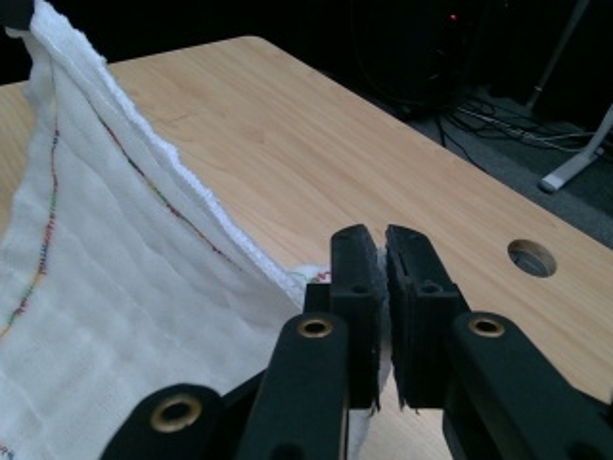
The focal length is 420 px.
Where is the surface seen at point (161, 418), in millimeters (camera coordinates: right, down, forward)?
(-19, 25, 56)

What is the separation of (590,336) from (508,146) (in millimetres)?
1683

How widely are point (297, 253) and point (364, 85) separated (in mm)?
1531

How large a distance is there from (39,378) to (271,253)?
0.593 ft

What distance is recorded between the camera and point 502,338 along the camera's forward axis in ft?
0.206

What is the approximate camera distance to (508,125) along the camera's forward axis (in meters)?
1.927

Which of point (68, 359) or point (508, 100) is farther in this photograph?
point (508, 100)

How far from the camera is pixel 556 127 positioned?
6.445 ft

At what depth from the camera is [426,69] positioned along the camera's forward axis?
1575mm

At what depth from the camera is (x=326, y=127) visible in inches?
20.46

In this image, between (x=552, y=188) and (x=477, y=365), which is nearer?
(x=477, y=365)

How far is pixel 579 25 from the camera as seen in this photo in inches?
65.21

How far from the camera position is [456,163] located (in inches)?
19.59

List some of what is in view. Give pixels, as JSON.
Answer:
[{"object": "cloth", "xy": [117, 288]}]

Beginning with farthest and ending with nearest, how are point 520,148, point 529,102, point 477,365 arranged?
1. point 529,102
2. point 520,148
3. point 477,365

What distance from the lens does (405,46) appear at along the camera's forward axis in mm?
1543

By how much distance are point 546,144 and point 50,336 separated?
2083 mm

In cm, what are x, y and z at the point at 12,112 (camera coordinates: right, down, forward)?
(-31.6, -12.7, 47.5)
